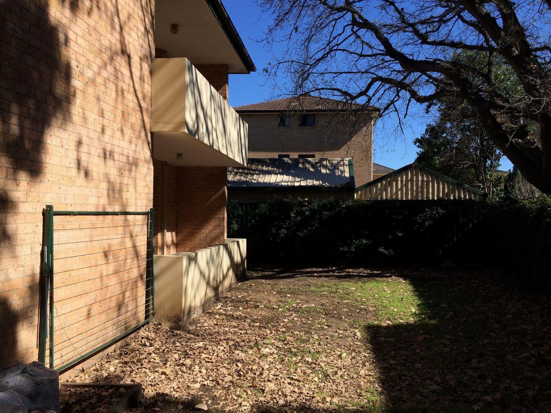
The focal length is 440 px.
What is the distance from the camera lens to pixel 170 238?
11133mm

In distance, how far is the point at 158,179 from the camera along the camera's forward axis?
34.2 ft

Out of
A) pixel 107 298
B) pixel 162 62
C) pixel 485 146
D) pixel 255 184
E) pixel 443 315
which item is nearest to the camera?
pixel 107 298

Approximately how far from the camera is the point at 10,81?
12.4 feet

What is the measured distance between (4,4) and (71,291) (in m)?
2.80

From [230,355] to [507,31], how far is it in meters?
9.23

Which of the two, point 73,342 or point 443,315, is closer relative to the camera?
point 73,342

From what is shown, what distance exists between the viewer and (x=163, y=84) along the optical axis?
22.3 ft

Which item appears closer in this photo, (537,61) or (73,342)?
(73,342)

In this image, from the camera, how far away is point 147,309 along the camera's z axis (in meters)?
6.93

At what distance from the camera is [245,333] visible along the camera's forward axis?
739 cm

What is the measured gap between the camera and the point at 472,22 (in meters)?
11.8

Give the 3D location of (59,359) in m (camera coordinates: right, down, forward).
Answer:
(-2.18, 1.54, 4.45)

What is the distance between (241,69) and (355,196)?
9.91m

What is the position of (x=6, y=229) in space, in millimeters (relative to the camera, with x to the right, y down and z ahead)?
(-2262, 194, 3705)

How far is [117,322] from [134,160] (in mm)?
2233

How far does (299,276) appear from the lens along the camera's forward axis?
535 inches

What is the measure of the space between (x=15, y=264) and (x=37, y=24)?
7.26 ft

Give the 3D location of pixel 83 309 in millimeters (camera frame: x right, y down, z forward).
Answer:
(-2164, 1159, 4961)

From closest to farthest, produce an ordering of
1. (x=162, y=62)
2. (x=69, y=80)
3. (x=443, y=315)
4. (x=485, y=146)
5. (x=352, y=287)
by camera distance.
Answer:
(x=69, y=80) < (x=162, y=62) < (x=443, y=315) < (x=352, y=287) < (x=485, y=146)

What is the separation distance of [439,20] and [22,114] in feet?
36.9

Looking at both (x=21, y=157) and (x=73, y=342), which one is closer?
(x=21, y=157)

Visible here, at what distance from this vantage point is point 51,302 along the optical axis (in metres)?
4.25
